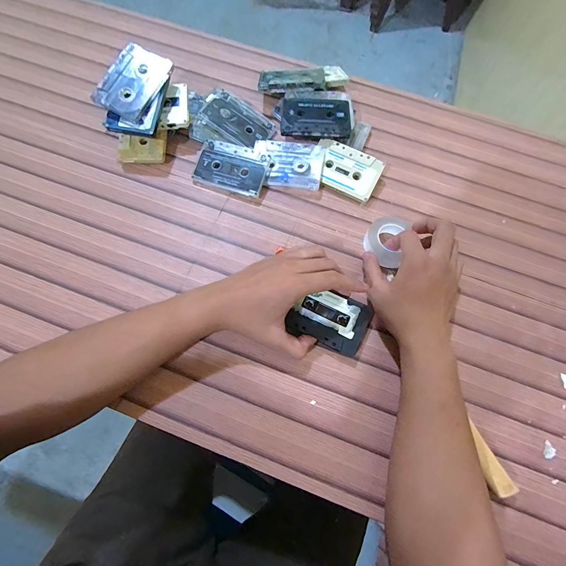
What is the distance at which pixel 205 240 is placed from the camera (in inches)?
15.45

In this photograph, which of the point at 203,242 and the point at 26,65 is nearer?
the point at 203,242

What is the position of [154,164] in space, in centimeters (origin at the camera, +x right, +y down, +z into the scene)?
(-18.4, -16.9, 42.8)

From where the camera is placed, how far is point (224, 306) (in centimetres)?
30.5

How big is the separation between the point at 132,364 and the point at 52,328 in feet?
0.47

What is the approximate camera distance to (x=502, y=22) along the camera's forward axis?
4.307 ft

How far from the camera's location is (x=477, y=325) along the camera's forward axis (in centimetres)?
37.3

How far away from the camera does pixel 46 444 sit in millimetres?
948

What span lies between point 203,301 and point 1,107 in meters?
0.45

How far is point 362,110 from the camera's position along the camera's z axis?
1.569 feet

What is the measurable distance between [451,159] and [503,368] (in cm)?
30.9

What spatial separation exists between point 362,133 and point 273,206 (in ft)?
0.61

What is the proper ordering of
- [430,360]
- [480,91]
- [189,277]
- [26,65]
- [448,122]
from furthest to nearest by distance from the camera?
[480,91] > [26,65] > [448,122] > [189,277] > [430,360]

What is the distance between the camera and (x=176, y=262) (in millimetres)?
387

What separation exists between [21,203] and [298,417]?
0.45 metres

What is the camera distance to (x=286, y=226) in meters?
0.41

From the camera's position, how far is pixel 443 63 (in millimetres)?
1625

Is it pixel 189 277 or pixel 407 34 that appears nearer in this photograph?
pixel 189 277

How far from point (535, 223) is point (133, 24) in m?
0.80

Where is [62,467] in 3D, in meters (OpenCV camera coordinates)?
(-0.701, 0.588, 0.955)

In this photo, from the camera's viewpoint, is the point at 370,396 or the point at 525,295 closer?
the point at 370,396

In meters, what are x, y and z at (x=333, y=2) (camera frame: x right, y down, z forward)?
(0.336, -1.856, 1.982)

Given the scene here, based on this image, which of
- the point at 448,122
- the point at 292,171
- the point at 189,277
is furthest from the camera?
the point at 448,122
